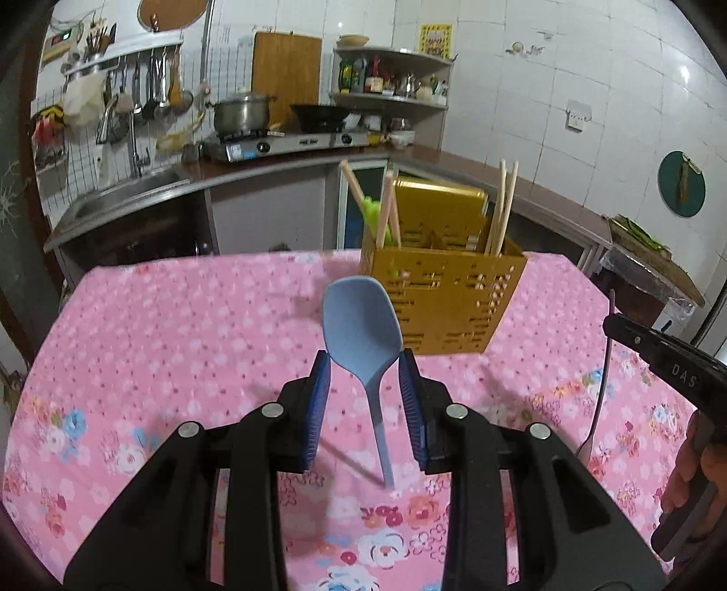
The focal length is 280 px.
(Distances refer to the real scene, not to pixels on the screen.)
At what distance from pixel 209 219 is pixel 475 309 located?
91.2cm

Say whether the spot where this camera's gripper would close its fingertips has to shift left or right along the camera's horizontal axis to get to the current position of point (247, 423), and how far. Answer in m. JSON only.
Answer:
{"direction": "left", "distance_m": 0.033}

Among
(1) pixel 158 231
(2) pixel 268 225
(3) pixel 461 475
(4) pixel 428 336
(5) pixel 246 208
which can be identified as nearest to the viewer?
(3) pixel 461 475

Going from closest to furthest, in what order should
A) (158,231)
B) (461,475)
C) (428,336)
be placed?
1. (461,475)
2. (428,336)
3. (158,231)

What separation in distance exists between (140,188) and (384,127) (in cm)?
156.3

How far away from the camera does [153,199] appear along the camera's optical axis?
25.79 inches

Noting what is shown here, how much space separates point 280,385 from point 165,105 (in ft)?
4.225

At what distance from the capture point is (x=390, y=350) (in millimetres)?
127

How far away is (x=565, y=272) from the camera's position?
0.499 meters

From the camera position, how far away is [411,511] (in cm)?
16.4

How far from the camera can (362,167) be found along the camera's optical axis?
123.2cm

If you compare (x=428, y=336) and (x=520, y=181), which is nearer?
(x=428, y=336)

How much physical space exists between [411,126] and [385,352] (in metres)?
1.986

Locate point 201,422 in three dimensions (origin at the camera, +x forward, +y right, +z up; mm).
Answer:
(199, -144, -118)

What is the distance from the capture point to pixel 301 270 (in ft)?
1.296

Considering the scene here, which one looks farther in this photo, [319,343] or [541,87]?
[541,87]

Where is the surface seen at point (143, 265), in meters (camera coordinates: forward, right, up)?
(0.364, -0.368, 0.041)

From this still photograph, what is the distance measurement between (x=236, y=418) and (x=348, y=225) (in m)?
1.255

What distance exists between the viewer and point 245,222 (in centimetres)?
101.4

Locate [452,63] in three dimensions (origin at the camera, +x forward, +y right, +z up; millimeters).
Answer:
(1285, 565, 1432)

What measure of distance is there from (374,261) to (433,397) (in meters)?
0.148

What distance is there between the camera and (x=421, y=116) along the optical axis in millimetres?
1626

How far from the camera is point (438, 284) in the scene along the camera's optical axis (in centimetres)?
24.2

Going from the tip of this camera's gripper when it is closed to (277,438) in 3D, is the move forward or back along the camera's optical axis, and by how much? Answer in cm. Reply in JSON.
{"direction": "back", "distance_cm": 6.1}

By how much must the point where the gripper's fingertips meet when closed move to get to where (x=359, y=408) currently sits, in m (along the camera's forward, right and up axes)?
(0.109, -0.003, -0.073)

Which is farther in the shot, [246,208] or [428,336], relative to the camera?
[246,208]

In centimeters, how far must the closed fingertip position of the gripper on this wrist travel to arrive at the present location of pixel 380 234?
10.7
